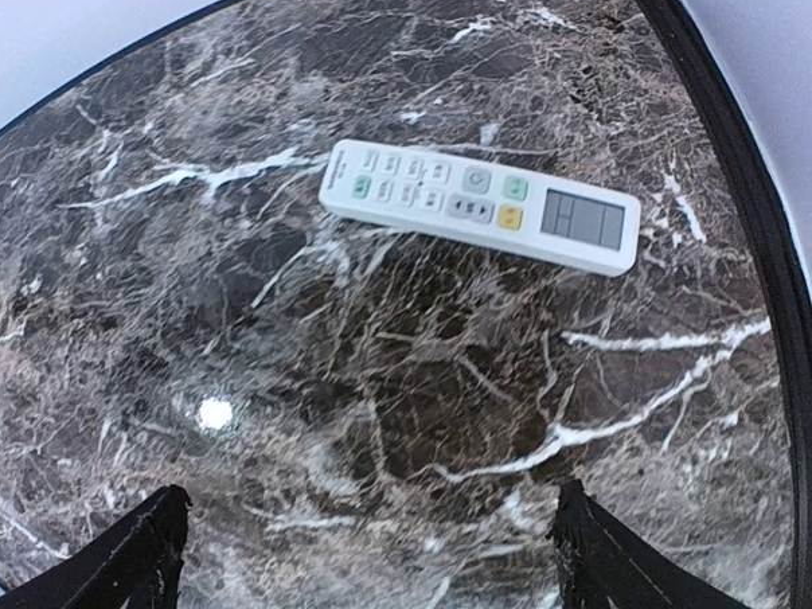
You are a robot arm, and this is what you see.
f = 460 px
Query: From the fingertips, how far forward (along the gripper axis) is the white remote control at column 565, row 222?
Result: 12.1 centimeters
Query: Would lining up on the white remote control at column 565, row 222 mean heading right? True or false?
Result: true
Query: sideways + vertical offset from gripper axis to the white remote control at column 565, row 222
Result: 8.5 centimeters to the right; 3.2 centimeters up
